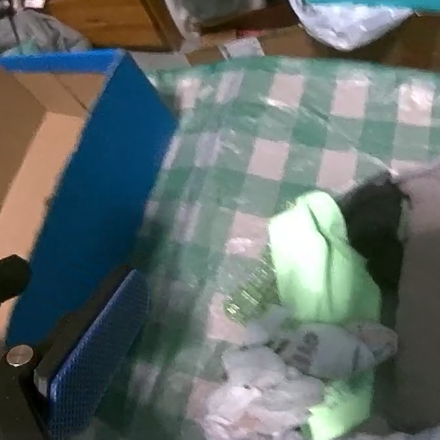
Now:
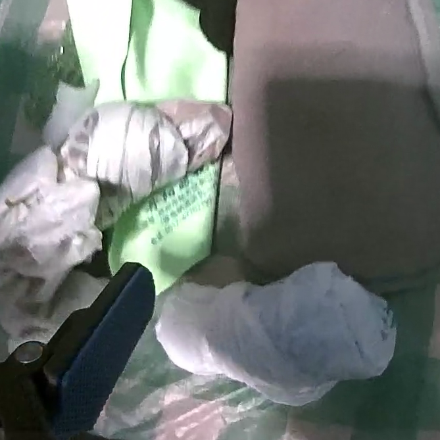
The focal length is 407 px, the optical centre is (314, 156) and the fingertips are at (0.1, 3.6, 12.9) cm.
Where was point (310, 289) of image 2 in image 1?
out of view
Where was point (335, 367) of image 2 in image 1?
out of view
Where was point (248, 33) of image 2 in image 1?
[409, 286]
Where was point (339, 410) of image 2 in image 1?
out of view
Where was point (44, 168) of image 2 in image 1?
[274, 366]
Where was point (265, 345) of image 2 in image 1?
out of view
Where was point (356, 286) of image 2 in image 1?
out of view
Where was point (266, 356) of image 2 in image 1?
out of view
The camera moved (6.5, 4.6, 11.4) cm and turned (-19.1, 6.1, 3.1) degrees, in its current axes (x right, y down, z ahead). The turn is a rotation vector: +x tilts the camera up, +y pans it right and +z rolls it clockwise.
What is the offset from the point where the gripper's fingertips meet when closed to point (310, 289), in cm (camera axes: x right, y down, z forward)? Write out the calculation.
In image 1: out of view, so can't triangulate
Depth by eye ≈ 12.6 cm
Right of the camera ≈ -0.1 cm
Down from the camera ≈ 4.3 cm
From the fingertips = (right, down, depth) - fingertips = (-0.1, 4.3, 12.6) - (0.1, 3.6, 12.9) = (-0.2, 0.7, -0.3) cm
Between the fingers? yes
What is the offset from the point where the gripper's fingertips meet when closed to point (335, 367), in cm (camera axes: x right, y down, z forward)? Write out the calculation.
In image 1: out of view, so can't triangulate
Depth by eye ≈ 11.9 cm
Right of the camera ≈ 0.7 cm
Down from the camera ≈ 6.8 cm
From the fingertips = (right, down, depth) - fingertips = (0.7, 6.8, 11.9) - (0.1, 3.6, 12.9) = (0.6, 3.2, -1.0) cm
Between the fingers? no
